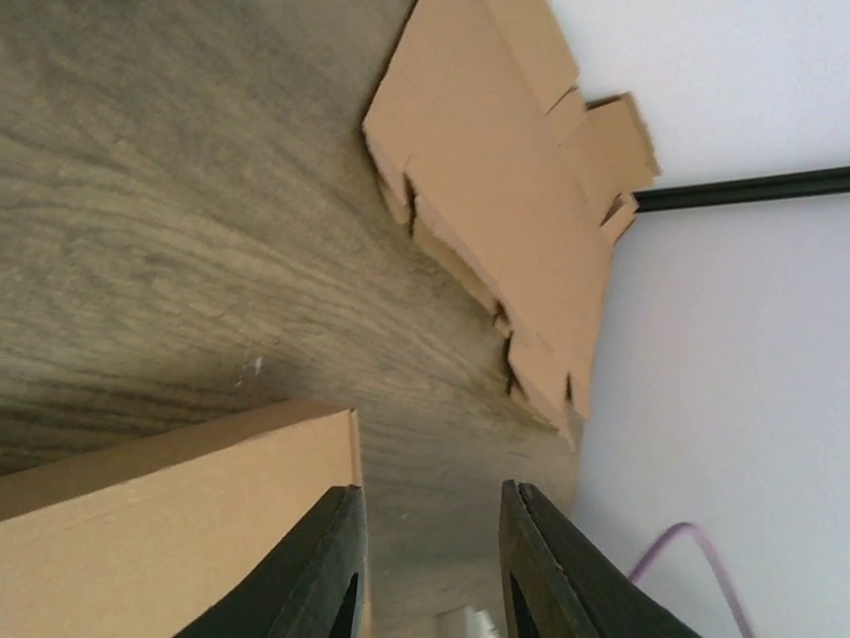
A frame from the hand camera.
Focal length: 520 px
**How far the fingers are from the wood grain? Round it.**
27 cm

